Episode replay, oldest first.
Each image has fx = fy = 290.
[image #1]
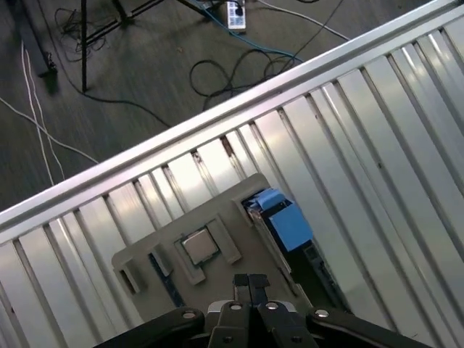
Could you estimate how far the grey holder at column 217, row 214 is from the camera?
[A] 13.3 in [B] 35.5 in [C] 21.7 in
[A] 13.3 in
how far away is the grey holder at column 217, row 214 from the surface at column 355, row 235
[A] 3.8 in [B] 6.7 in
[B] 6.7 in
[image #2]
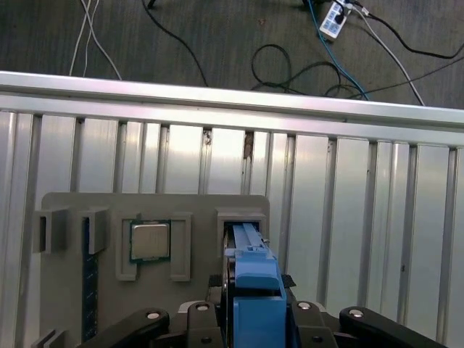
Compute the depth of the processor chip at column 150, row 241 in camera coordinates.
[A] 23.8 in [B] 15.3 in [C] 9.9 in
[C] 9.9 in
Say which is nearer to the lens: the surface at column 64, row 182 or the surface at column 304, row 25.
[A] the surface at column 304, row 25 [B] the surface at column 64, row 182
[B] the surface at column 64, row 182
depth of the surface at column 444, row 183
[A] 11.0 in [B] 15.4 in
[A] 11.0 in
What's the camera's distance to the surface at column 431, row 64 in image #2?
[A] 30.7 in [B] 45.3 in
[B] 45.3 in
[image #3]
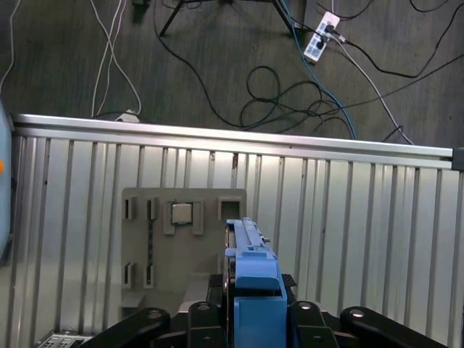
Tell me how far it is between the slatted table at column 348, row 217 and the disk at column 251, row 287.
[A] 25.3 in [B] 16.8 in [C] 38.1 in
[B] 16.8 in
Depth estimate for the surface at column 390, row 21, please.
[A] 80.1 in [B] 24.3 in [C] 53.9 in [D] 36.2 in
[C] 53.9 in
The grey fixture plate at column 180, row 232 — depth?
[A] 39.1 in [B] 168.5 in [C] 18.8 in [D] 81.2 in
[C] 18.8 in
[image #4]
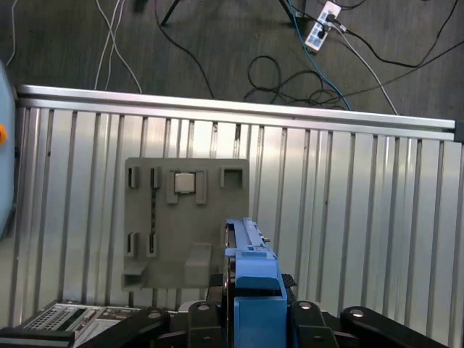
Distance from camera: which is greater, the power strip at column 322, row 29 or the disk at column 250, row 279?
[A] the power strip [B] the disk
[A] the power strip
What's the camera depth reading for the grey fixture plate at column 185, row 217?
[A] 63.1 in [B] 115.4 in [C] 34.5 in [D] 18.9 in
[D] 18.9 in
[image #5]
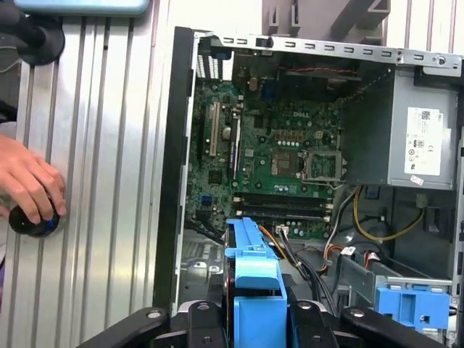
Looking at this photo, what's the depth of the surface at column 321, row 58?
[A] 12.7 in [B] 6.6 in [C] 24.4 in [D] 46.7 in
[A] 12.7 in
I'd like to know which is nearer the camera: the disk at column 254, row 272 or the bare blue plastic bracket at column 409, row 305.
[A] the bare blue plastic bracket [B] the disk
[B] the disk
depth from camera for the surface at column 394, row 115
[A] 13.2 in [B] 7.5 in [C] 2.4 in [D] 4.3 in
[A] 13.2 in
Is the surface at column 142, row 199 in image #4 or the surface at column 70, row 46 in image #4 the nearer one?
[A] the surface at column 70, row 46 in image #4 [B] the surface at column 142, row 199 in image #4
[B] the surface at column 142, row 199 in image #4
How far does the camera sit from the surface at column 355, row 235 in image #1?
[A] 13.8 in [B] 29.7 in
[A] 13.8 in
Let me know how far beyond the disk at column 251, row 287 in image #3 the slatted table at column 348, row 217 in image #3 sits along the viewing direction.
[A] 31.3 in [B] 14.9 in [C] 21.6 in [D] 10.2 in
[B] 14.9 in
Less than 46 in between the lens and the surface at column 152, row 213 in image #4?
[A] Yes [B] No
[A] Yes
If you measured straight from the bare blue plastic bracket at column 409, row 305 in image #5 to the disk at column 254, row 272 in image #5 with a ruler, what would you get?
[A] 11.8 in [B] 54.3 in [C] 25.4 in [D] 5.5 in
[A] 11.8 in
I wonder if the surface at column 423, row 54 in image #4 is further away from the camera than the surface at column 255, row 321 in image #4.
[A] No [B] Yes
[B] Yes
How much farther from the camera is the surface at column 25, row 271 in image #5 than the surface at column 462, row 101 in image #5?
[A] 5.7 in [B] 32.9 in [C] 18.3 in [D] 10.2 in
[A] 5.7 in
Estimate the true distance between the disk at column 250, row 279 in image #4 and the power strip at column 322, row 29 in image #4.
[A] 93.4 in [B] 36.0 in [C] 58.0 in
[C] 58.0 in
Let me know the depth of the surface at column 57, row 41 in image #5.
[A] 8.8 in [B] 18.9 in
[B] 18.9 in
